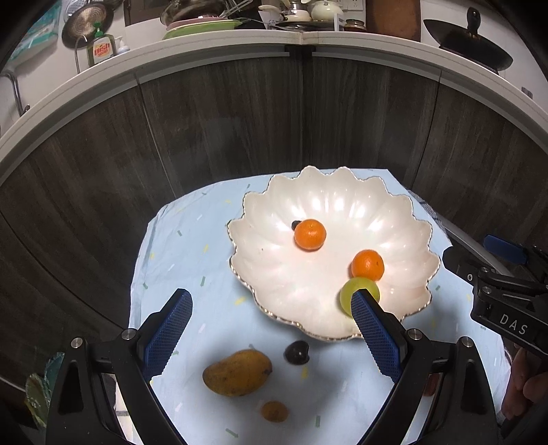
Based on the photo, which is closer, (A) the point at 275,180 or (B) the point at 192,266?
(B) the point at 192,266

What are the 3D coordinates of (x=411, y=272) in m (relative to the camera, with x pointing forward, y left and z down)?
(0.238, -0.191, 0.054)

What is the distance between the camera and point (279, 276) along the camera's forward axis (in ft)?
0.91

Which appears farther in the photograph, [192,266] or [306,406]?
[192,266]

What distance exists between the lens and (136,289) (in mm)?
266

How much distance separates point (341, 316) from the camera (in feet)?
0.75

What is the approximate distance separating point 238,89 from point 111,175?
1.115 feet

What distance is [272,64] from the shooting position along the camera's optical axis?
0.42 m

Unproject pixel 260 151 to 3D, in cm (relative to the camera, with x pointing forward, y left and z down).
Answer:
(57.0, 3.2, -23.0)

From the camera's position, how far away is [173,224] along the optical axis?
362 millimetres

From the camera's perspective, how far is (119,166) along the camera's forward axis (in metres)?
0.32

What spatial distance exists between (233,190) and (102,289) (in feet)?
1.47

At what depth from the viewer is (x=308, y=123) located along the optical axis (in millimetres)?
590

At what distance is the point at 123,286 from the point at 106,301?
79mm

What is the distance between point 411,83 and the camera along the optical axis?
0.942ft

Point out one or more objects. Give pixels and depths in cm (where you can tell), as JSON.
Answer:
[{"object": "scalloped white bowl", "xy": [329, 192], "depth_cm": 34.8}, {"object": "blue cloth", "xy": [191, 259], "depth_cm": 30.9}, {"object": "green fruit", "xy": [346, 297]}]

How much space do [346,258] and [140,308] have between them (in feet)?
1.02
